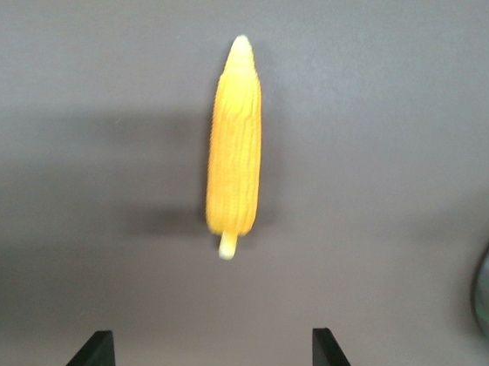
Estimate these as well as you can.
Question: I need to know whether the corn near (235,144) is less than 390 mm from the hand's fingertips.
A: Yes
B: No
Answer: A

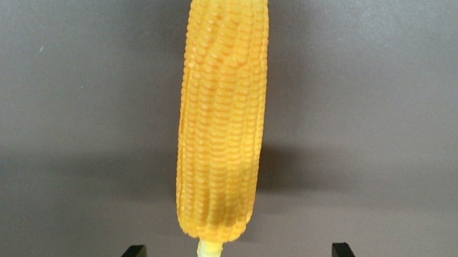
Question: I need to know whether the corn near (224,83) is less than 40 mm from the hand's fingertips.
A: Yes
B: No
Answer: B

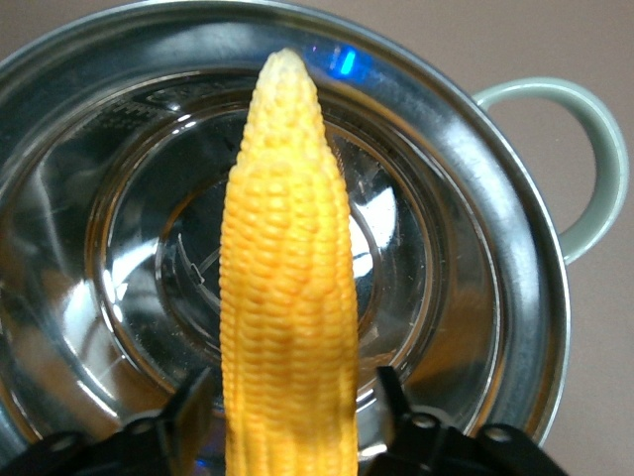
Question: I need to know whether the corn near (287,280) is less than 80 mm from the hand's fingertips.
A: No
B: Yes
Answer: B

